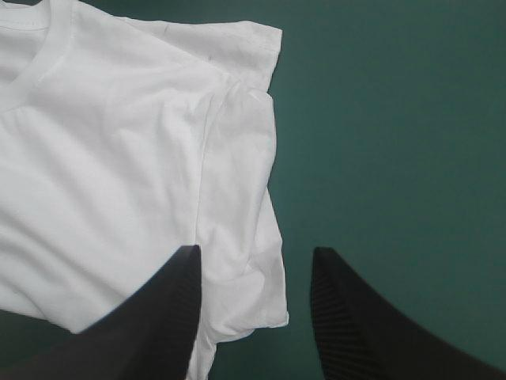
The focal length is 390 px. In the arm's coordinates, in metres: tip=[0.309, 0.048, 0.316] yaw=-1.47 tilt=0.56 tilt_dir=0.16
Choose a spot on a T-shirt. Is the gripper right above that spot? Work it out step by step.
T-shirt: pixel (137, 146)
Spot straight below the gripper: (260, 257)
Offset right in the image ~ -0.116 m
Offset up in the image ~ 0.099 m
Image right, in the arm's axes = (cos(yaw), sin(yaw)) = (cos(-1.47), sin(-1.47)) = (0.101, -0.995)
Image up, in the arm's axes = (-sin(yaw), cos(yaw)) = (0.995, 0.101)
Move = offset right * image right + offset up * image up = -0.116 * (0.101, -0.995) + 0.099 * (0.995, 0.101) = (0.087, 0.125) m
Goal = tip + move = (0.309, 0.048) + (0.087, 0.125) = (0.396, 0.173) m
Distance to move = sqrt(0.087**2 + 0.125**2) = 0.152 m
Lined up (within 0.02 m)? 0.152 >= 0.02, so no
